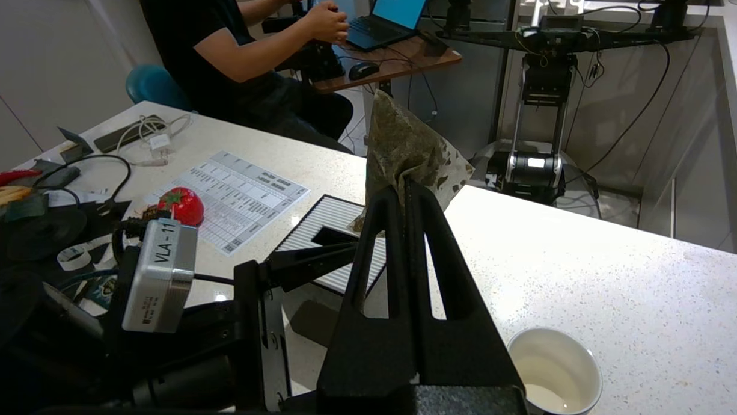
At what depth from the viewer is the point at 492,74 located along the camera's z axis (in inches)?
61.89

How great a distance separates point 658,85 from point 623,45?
0.268 m

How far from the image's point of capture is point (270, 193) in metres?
0.795

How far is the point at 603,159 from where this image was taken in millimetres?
1608

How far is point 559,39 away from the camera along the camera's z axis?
1137mm

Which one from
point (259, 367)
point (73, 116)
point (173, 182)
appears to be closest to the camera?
point (259, 367)

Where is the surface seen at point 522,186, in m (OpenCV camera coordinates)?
(0.538, -0.073, 1.344)

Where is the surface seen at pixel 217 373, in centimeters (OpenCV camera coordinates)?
(-9.2, 10.1, 23.4)

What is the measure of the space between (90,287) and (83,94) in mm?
1802

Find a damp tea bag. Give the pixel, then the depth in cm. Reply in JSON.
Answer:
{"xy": [405, 152], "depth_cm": 15.1}

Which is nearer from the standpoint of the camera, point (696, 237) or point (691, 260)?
point (691, 260)

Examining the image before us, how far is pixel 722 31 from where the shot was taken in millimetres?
1107

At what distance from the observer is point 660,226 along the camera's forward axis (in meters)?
1.211

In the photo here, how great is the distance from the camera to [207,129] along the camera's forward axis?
0.998 m

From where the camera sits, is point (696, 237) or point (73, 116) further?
point (73, 116)

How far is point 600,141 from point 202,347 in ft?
5.648

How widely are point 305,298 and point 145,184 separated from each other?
0.590 m

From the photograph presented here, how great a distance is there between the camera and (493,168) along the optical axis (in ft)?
5.215
